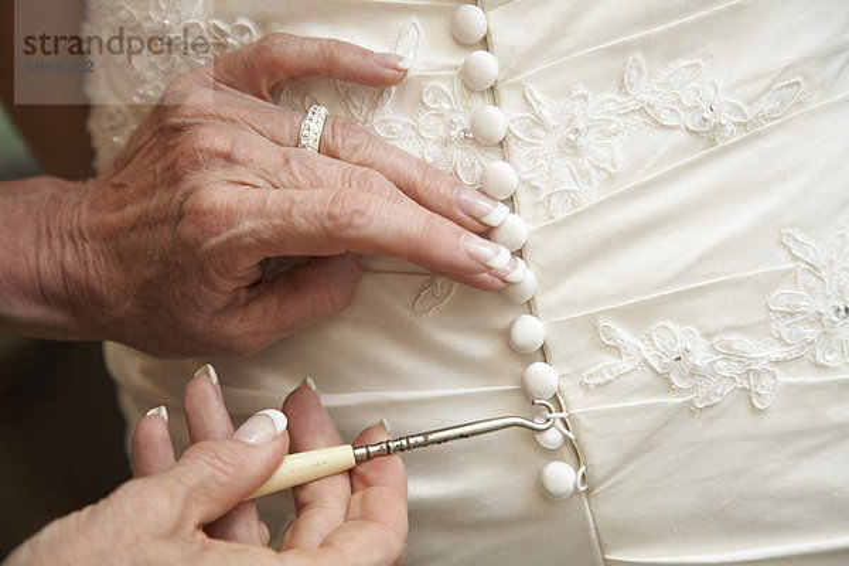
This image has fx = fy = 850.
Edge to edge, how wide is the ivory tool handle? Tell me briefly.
About 1.0 centimetres across.
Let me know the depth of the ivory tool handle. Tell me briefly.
Estimated at 27.3 centimetres.
